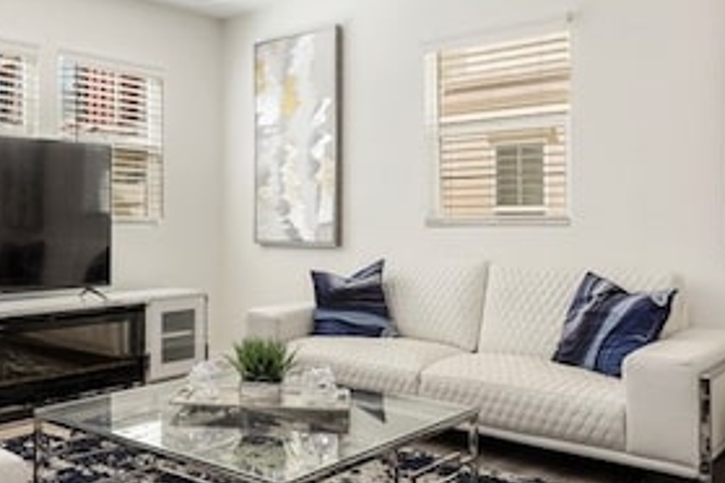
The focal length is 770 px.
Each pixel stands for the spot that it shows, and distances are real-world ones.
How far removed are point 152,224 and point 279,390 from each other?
2.76 m

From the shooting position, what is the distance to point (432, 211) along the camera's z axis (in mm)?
4744

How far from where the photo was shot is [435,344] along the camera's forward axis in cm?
427

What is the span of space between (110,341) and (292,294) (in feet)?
4.55

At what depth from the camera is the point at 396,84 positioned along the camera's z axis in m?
4.87

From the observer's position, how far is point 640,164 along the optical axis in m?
4.12

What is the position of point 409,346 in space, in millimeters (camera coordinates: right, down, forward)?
(208, 537, 4089)

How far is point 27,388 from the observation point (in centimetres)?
392

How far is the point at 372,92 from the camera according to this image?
496 centimetres

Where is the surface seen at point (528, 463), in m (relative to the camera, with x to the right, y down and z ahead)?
(0.70, 0.98, 3.64)

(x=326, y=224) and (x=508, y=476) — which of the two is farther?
(x=326, y=224)

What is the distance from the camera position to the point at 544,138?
4421mm

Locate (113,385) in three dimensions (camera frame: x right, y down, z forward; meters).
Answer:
(-1.50, 0.87, 4.42)

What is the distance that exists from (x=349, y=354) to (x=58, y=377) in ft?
5.44

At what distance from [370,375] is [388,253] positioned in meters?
1.30

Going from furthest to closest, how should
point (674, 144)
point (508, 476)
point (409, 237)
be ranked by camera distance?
point (409, 237) > point (674, 144) > point (508, 476)

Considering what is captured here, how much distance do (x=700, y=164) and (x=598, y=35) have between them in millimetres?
825

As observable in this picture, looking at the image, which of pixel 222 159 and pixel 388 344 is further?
pixel 222 159

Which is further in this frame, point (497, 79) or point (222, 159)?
point (222, 159)

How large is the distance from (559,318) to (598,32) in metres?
1.48

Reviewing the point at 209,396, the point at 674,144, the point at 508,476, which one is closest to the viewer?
the point at 209,396

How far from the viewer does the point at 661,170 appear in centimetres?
407

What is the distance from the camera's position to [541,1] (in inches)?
172
